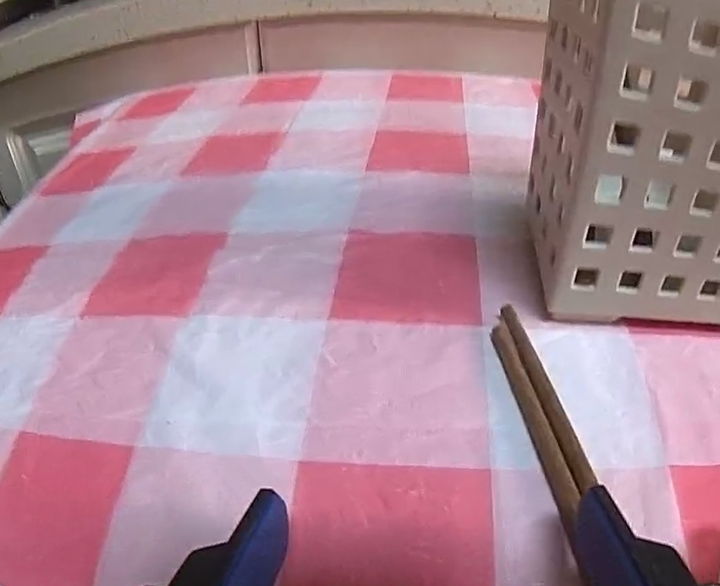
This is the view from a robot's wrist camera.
Operator: Which is closer to where the photo was taken from, the point at (162, 6) or the point at (23, 101)?
Robot: The point at (162, 6) is nearer.
Operator: Which is closer to where the photo was taken from, the point at (312, 25) or the point at (304, 558)?
Robot: The point at (304, 558) is nearer.
Operator: Which is closer to where the photo was taken from, the point at (90, 234) or the point at (560, 450)?
Robot: The point at (560, 450) is nearer.
Operator: i need the depth for the point at (243, 334)
A rough figure will do.
Robot: It's 19 cm away.
Operator: Estimate the distance that separates the point at (243, 334) and the point at (90, 234). A rough figure will do.
Robot: Looks like 13 cm.
